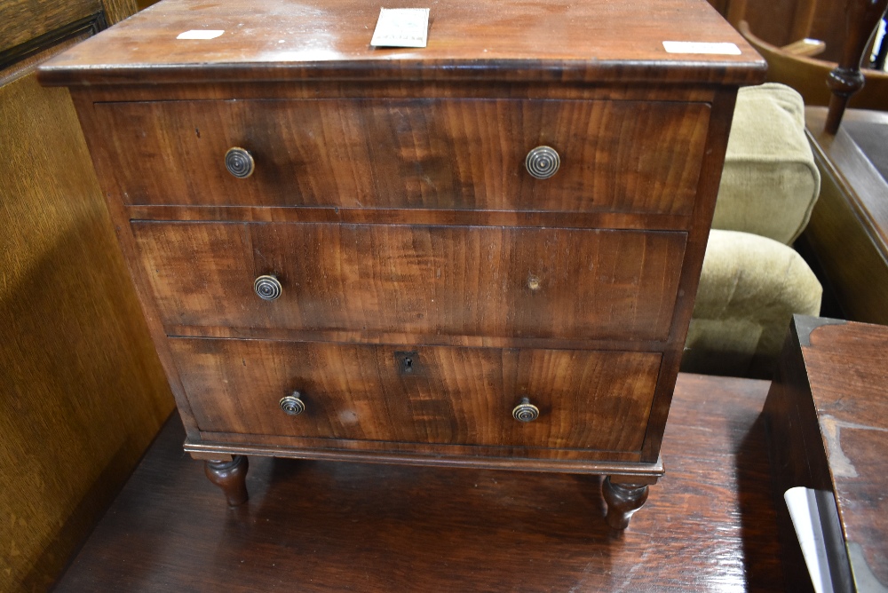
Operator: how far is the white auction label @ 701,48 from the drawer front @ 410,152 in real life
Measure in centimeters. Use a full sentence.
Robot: Measured point to point, the drawer front @ 410,152 and the white auction label @ 701,48 are 20.8 centimeters apart.
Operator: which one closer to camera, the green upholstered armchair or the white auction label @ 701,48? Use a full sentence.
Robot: Of the green upholstered armchair and the white auction label @ 701,48, the shallower in depth is the white auction label.
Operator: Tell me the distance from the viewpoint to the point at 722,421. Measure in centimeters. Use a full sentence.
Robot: Looking through the camera, the point at 722,421 is about 96.3 centimeters away.
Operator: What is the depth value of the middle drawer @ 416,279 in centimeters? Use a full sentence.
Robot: Along the camera's viewing axis, the middle drawer @ 416,279 is 70.9 centimeters out.
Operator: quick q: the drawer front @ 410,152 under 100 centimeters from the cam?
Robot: yes
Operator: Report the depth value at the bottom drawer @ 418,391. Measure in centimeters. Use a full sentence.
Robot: The distance from the camera to the bottom drawer @ 418,391 is 77.7 centimeters.
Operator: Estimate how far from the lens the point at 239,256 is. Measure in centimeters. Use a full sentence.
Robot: The distance from the camera to the point at 239,256 comes out to 71.4 centimeters.
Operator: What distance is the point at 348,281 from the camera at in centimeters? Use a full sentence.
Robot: The camera sees the point at 348,281 at a depth of 71.8 centimeters.
